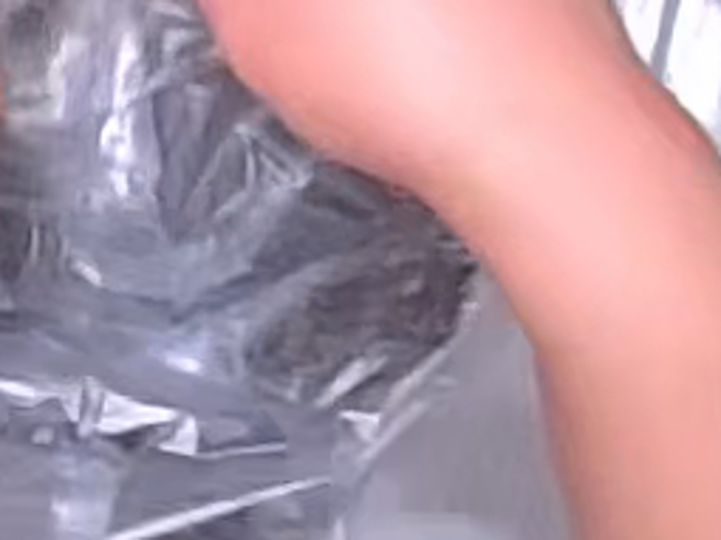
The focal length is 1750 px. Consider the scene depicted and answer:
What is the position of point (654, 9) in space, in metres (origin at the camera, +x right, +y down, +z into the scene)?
(0.092, -0.081, 0.543)

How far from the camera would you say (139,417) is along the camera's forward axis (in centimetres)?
34.7

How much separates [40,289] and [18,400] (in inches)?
1.70

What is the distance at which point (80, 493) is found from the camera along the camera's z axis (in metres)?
0.348

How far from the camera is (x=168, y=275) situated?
0.406 metres

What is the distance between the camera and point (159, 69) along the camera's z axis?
0.406m

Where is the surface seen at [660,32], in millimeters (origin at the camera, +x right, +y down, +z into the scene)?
(94, -74, 545)

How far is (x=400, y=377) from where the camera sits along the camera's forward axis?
0.354m

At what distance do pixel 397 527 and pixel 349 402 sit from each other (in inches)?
7.82

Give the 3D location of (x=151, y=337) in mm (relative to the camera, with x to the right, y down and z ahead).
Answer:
(-47, 15, 395)

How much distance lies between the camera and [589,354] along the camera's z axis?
31.6 cm

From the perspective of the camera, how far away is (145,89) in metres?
0.408

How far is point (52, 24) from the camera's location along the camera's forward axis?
0.407 metres

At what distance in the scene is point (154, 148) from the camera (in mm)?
418
